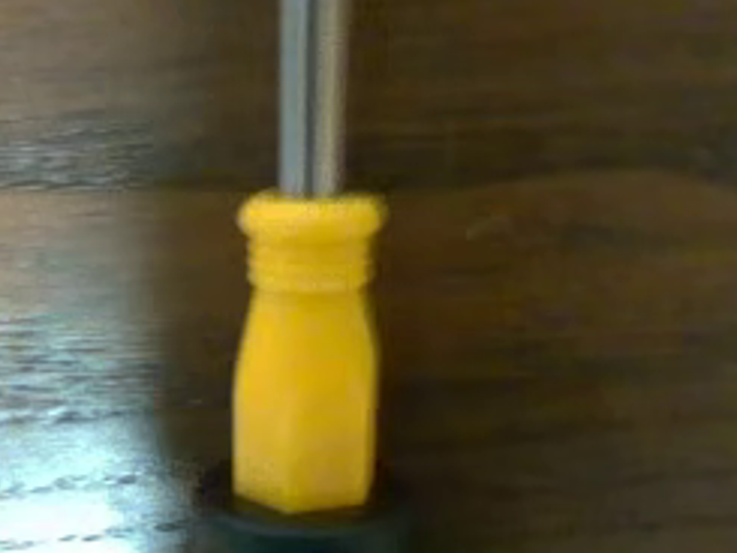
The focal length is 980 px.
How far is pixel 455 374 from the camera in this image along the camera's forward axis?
0.086 m

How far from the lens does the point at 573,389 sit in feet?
0.282

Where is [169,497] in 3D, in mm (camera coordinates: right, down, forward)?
(-19, 21, 90)

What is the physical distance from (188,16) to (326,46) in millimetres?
12

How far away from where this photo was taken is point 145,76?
3.21 inches

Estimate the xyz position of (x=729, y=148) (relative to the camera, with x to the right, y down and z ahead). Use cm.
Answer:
(2.8, -1.0, 8.1)

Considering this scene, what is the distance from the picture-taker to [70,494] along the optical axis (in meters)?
0.090

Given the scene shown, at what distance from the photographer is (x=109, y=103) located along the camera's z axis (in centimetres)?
8.2

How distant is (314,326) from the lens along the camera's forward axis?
0.076 m

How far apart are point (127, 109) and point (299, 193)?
0.017 meters

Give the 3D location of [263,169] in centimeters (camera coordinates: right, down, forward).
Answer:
(-0.9, -0.9, 8.3)

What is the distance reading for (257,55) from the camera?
81 mm

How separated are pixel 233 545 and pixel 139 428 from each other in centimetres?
1.9

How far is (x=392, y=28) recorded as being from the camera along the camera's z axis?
0.262ft

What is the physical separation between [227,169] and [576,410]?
3.7 cm

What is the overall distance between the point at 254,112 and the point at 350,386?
0.024 meters

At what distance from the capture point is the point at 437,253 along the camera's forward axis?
84 millimetres
